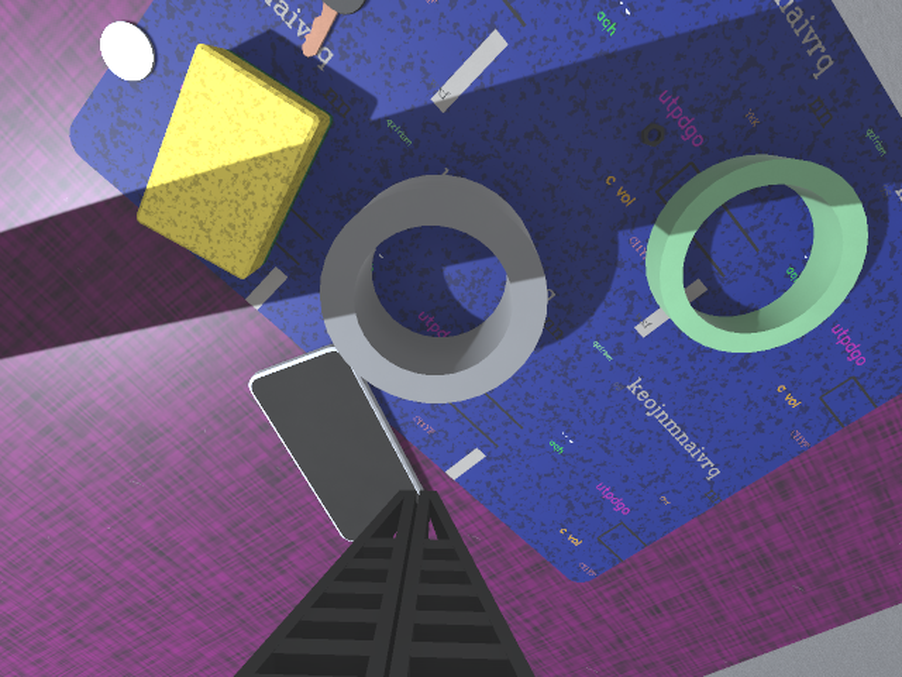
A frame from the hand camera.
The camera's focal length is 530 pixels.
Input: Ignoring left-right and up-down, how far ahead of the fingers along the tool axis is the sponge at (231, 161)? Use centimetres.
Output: 15.6
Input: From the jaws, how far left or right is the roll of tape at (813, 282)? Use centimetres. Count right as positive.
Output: 19.3
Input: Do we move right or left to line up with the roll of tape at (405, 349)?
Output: left
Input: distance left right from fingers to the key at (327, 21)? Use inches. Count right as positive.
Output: -2.2
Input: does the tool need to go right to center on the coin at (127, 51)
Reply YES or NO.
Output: NO
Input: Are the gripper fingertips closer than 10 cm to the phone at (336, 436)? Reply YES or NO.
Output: NO
